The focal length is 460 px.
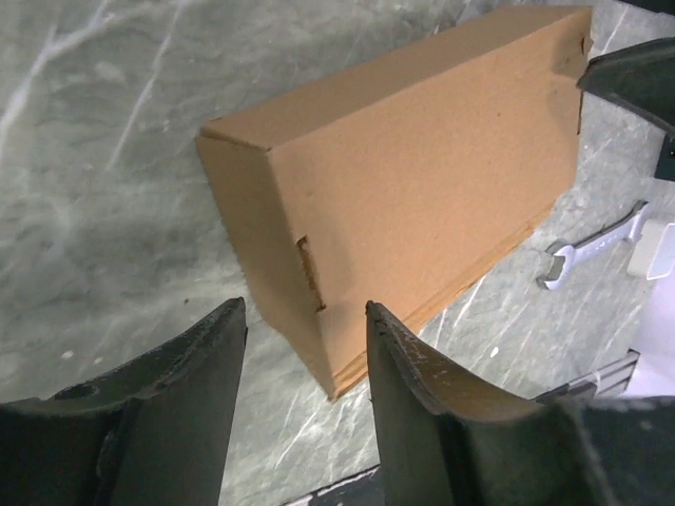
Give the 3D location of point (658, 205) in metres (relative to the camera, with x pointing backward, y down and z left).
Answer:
(-0.545, -0.057, -0.379)

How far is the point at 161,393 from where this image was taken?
0.073 meters

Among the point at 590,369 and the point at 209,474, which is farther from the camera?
the point at 590,369

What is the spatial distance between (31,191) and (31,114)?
0.91 inches

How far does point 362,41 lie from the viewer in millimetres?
198

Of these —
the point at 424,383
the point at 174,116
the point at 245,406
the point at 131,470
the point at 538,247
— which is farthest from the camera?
the point at 538,247

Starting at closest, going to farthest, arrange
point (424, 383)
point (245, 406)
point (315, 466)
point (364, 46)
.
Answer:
1. point (424, 383)
2. point (364, 46)
3. point (245, 406)
4. point (315, 466)

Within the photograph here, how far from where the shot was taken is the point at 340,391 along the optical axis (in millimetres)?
187

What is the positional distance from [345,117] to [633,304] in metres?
0.631

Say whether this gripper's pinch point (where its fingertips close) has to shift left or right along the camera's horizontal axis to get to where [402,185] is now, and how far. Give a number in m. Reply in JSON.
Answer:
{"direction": "right", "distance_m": 0.034}

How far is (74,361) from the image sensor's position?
162mm

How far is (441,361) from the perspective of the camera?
9.4 cm

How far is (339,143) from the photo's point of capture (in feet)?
0.468

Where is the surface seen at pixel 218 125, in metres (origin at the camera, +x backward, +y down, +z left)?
(-0.156, -0.044, 0.041)

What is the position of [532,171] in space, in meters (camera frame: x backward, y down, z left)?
(-0.224, -0.040, -0.095)

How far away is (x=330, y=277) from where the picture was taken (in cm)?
15.7

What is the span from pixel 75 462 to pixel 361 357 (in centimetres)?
14.2

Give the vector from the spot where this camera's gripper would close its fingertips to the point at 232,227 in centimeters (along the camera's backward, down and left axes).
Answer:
(-2.9, -2.9, 3.1)

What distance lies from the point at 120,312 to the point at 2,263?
0.042m

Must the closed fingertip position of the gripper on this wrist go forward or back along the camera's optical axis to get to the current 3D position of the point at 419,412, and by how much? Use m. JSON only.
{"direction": "back", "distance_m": 0.080}

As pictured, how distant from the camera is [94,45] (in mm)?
135

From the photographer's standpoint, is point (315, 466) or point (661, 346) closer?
point (315, 466)

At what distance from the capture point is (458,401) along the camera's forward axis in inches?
2.80

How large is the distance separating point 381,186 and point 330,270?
0.034 metres

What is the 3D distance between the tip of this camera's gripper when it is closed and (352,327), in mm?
31

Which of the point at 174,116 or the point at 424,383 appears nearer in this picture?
the point at 424,383

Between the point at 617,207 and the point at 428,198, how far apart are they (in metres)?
0.374
